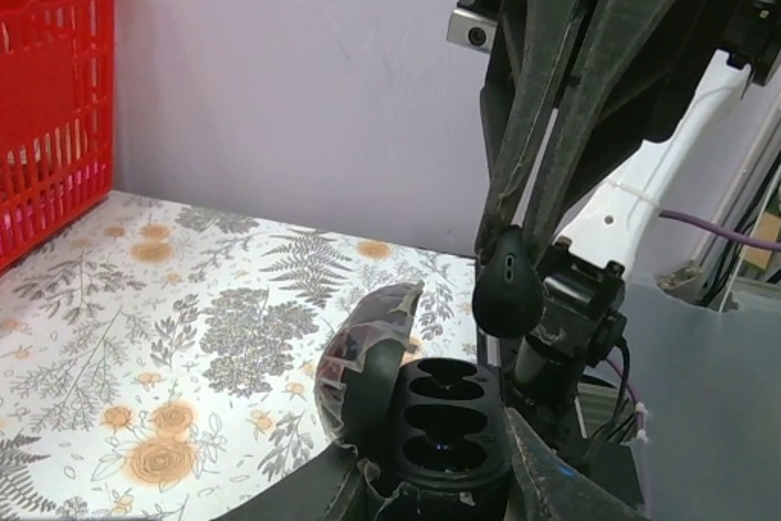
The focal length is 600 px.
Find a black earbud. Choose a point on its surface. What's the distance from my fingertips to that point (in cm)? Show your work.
Where the fingertips would meet: pixel (442, 418), depth ≈ 14.9 cm
Black earbud: pixel (509, 294), depth ≈ 12.7 cm
Ahead = object depth − fingertip depth = 12.7 − 14.9 = -2.2 cm
Right of the fingertips ≈ 1.4 cm
Down from the fingertips ≈ -2.9 cm
Total distance = √(ahead² + right² + down²) = √((-2.2)² + 1.4² + (-2.9)²) = 3.9 cm
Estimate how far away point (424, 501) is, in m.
0.094
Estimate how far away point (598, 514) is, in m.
0.083
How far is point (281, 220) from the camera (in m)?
0.762
